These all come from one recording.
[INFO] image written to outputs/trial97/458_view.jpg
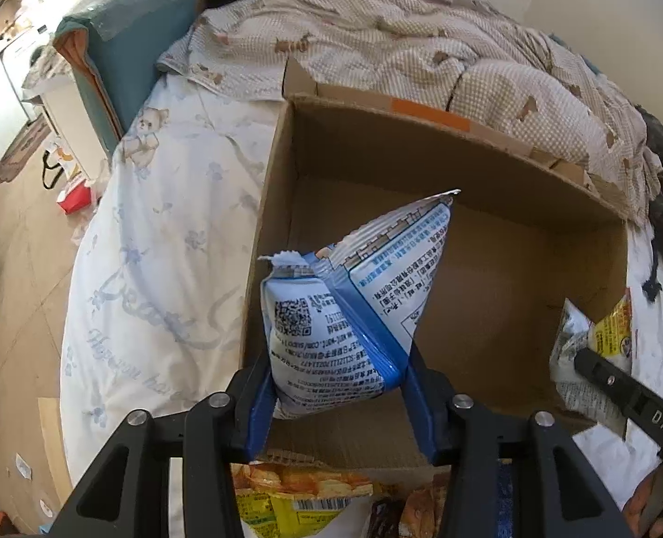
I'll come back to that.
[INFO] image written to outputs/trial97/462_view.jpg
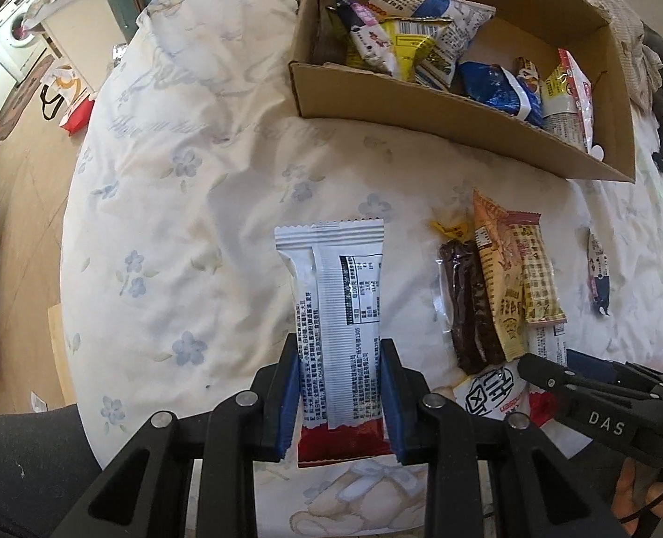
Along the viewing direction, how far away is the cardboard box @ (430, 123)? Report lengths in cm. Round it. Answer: Around 17 centimeters.
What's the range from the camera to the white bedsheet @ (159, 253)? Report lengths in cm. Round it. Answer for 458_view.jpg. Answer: Around 24 centimeters.
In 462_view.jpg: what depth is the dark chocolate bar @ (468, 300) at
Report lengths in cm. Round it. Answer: Around 17 centimeters.
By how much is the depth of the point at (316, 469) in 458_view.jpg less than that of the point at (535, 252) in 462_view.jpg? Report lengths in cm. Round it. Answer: 6 centimeters.
